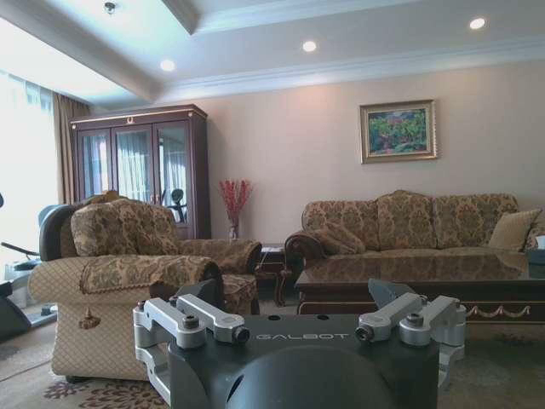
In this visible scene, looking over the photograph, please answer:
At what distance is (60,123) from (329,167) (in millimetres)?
3129

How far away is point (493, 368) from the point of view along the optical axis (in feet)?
5.663

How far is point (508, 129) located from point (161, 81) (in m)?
3.883

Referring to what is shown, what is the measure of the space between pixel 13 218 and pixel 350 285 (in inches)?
132.92

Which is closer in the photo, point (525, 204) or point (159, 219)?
point (159, 219)

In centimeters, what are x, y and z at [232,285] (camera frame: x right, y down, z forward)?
(-24.3, 44.4, 196.9)

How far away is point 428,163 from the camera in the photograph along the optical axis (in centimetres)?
355.6

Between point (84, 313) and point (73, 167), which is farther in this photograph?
point (73, 167)

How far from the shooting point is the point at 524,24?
3104mm

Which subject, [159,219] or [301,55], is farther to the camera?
[301,55]

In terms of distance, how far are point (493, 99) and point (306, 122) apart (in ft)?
6.354

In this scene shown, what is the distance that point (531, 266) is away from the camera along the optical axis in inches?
70.45

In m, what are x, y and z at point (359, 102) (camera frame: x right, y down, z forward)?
(0.951, -1.177, 3.689)

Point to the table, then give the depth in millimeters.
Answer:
(427, 273), 1759 millimeters

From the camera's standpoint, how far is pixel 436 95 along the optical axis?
354.2cm

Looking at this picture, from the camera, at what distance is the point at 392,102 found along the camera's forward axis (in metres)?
3.600

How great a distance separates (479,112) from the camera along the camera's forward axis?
3460 millimetres

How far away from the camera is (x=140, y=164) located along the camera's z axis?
3.757 meters
